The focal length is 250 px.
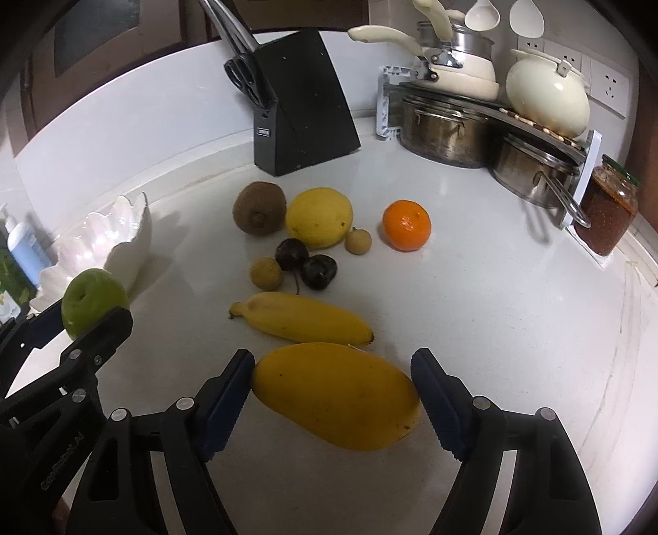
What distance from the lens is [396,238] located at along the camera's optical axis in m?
0.21

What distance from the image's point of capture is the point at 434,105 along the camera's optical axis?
323 millimetres

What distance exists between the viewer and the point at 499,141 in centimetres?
32.0

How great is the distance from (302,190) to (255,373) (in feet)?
0.90

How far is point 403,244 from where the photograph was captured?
0.22 meters

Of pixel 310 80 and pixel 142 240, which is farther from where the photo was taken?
pixel 310 80

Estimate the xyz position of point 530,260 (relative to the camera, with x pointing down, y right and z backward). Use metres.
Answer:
(-0.025, 0.220, -0.219)

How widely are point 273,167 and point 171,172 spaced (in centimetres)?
18.5

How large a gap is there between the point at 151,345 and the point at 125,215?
199 millimetres

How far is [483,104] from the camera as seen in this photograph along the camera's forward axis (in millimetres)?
275

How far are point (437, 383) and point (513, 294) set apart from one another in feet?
0.56

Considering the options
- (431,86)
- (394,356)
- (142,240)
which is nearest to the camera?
(394,356)

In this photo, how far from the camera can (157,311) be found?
0.634 feet

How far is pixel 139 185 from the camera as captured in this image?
0.31 metres

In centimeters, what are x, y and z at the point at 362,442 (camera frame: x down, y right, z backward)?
(6.1, 1.2, -8.3)

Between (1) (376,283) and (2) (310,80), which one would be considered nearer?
(1) (376,283)

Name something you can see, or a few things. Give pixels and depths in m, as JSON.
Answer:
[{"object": "lemon", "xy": [318, 217], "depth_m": 0.201}, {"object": "brown kiwi", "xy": [259, 208], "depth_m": 0.224}, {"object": "orange mandarin", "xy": [406, 225], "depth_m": 0.207}, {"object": "banana", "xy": [300, 317], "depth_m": 0.158}, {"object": "yellow mango", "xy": [334, 395], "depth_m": 0.086}, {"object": "black knife block", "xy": [300, 111], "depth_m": 0.296}]

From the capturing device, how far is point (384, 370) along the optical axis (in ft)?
0.32
